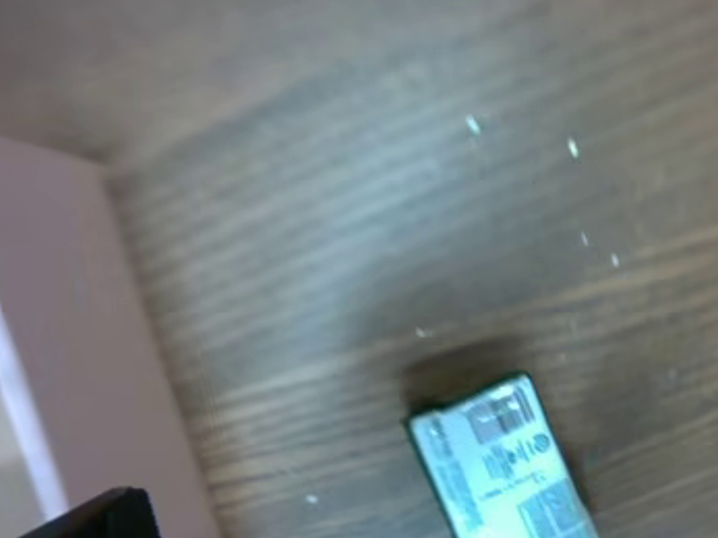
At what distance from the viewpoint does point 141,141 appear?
30.6 cm

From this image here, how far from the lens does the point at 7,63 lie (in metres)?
0.311

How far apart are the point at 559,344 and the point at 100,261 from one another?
192 millimetres

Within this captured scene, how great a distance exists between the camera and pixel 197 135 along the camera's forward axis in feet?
0.994

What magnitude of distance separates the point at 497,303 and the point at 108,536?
0.222m

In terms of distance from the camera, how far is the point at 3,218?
0.741 feet

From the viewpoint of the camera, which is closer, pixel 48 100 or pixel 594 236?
pixel 594 236

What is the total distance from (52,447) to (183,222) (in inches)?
4.73

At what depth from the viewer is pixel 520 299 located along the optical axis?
0.952 feet

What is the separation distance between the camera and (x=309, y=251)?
0.299m

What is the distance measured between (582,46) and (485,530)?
20.6 cm

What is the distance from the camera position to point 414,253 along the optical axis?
0.966ft

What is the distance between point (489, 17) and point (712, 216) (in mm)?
132

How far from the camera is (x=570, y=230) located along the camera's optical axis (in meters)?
0.287

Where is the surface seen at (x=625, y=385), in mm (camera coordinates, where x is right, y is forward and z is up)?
(120, 286, -52)

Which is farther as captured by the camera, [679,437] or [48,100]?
[48,100]

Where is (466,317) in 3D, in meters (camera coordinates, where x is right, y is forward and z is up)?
(0.048, 0.293, -0.021)

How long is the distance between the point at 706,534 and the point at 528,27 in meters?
0.242

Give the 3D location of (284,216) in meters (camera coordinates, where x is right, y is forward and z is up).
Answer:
(-0.031, 0.300, 0.023)

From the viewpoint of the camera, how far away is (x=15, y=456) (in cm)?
31.1
